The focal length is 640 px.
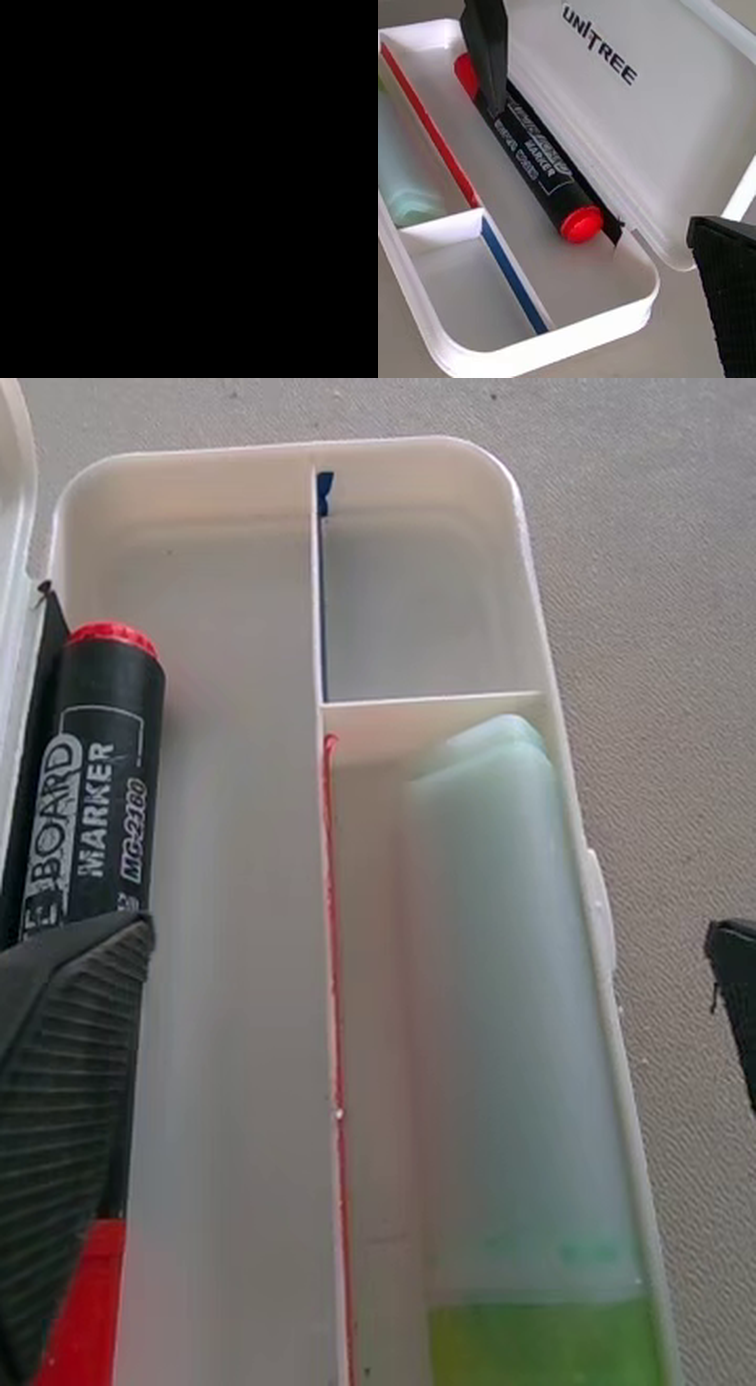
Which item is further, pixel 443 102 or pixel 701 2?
pixel 443 102

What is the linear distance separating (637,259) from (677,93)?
0.226 feet

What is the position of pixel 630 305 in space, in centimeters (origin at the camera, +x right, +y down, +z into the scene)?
(2.1, 4.1, 22.8)

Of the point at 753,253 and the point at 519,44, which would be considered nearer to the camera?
the point at 753,253

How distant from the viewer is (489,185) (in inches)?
11.16

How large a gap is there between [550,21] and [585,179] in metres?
0.07

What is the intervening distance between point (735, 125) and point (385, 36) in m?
0.20

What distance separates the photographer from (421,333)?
0.23 m

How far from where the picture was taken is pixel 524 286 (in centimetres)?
23.7

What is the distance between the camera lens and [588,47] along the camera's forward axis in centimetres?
27.0

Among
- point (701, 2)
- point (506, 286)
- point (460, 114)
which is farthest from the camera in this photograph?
point (460, 114)

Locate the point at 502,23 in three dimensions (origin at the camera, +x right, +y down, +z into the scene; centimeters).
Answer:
(-2.8, -7.2, 27.7)

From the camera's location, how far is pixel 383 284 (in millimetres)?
240

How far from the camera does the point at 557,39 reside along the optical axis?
0.29 m

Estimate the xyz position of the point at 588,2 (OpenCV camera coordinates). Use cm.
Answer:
(0.8, -7.5, 26.0)

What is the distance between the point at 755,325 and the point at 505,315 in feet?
0.53

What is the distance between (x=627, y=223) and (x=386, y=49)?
5.99 inches

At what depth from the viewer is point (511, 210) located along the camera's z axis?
10.87 inches

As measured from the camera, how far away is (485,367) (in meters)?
0.21

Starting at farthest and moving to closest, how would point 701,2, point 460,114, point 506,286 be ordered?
point 460,114
point 506,286
point 701,2

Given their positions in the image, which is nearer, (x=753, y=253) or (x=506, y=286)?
(x=753, y=253)

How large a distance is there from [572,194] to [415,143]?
0.262 feet

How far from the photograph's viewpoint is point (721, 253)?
3.92 inches
